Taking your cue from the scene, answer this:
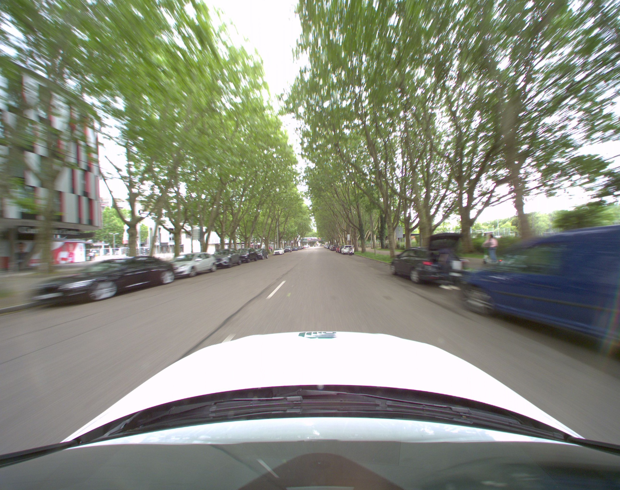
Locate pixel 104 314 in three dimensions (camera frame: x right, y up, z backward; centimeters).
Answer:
(-527, -175, -582)

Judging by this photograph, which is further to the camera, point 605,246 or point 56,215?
point 56,215

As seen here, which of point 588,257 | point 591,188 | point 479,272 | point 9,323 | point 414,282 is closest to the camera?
point 588,257

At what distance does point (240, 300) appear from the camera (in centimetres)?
659

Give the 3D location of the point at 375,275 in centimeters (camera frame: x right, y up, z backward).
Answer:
(306, -155, -1155)

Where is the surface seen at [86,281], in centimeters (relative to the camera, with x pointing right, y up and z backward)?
(-744, -120, -760)

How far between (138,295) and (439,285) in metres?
10.8

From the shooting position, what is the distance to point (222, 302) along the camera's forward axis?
6419 millimetres

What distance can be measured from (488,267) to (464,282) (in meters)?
0.77

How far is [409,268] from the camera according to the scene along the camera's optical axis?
9586mm

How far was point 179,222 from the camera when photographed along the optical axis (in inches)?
1202

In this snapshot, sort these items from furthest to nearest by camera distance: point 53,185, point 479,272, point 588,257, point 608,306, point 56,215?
point 56,215
point 53,185
point 479,272
point 588,257
point 608,306

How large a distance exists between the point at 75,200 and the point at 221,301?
29.4m

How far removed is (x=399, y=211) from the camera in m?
42.3

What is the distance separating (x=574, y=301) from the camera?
3408 millimetres

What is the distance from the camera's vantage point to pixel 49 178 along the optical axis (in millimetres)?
14271

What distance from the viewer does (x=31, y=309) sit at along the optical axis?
23.5ft

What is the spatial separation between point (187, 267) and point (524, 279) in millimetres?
14356

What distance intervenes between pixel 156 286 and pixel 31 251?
31331mm

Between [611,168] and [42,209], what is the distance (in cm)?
3813

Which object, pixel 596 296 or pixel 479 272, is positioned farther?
pixel 479 272

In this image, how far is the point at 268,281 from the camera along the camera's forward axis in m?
9.88

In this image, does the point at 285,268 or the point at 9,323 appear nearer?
the point at 9,323
